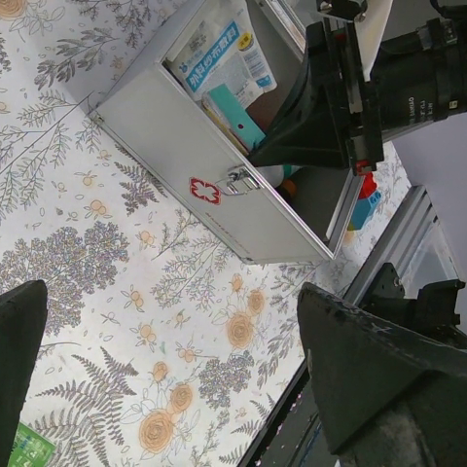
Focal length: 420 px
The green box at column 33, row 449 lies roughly 26 cm from the fingertips.
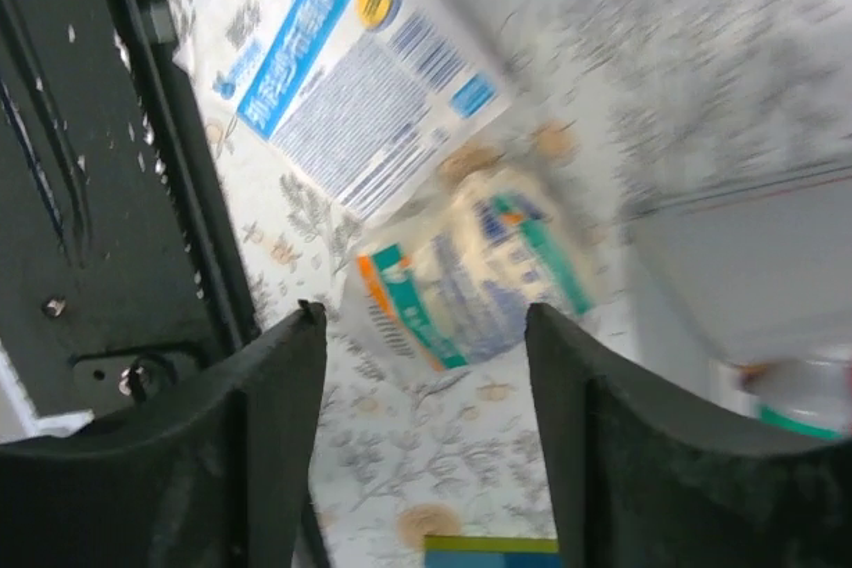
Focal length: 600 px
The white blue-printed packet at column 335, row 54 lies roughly 13 cm from the fingertips.
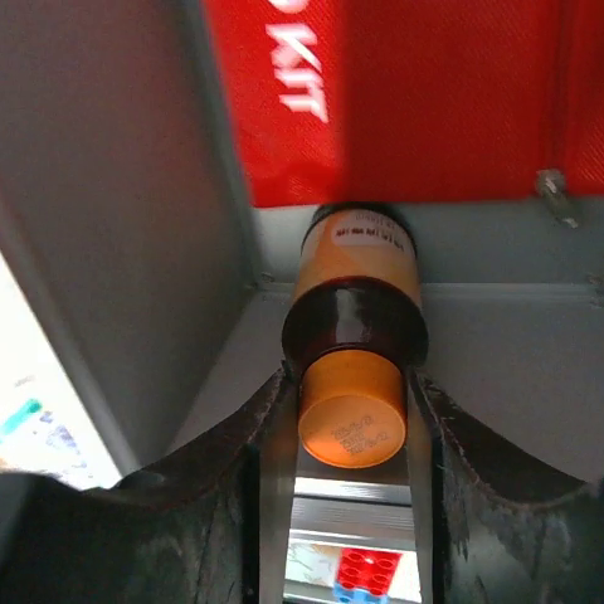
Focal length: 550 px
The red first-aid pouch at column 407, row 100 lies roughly 9 cm from the fingertips.
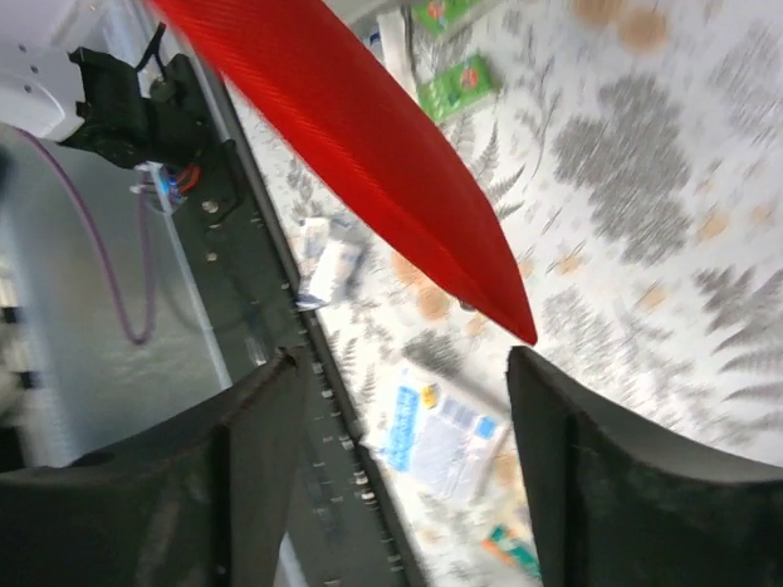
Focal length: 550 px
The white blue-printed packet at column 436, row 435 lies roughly 30 cm from the fingertips.
